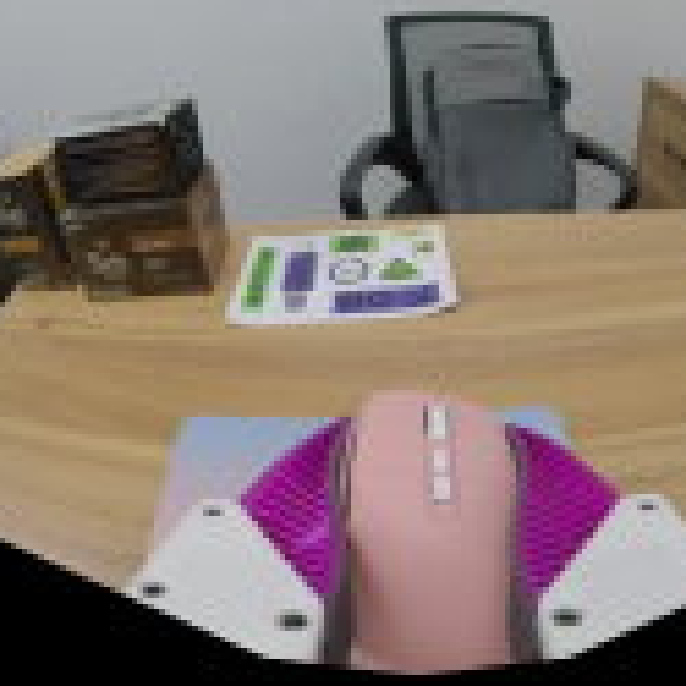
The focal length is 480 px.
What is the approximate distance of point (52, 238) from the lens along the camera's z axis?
0.440 meters

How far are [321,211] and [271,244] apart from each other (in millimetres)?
1294

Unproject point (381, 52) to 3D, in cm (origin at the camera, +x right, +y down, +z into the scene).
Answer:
(10.0, -91.8, 132.9)

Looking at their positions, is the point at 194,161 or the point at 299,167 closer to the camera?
the point at 194,161

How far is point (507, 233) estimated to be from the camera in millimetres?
471

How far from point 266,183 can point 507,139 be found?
3.317 ft

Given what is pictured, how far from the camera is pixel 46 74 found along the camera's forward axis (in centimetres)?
141.4

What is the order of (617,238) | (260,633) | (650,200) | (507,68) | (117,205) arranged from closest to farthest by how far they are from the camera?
(260,633), (117,205), (617,238), (507,68), (650,200)

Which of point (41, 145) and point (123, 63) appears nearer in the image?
point (41, 145)

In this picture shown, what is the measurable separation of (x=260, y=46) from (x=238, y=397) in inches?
55.79

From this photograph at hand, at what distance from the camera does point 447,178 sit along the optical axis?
3.110ft

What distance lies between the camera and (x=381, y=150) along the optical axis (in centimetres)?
103.1

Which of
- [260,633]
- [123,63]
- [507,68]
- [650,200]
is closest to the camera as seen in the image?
[260,633]

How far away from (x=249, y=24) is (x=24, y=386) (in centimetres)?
140.3

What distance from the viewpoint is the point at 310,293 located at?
435 millimetres

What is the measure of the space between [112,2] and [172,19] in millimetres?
274

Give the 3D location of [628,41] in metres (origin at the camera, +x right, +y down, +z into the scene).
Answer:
(0.954, -0.991, 1.172)

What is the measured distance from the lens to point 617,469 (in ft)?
0.863

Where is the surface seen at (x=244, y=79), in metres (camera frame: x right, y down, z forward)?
(-0.364, -0.862, 1.427)

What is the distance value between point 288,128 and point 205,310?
1.307 metres

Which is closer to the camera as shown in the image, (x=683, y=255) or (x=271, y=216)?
(x=683, y=255)

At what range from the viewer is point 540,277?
0.411m

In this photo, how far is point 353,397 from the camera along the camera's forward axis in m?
0.343
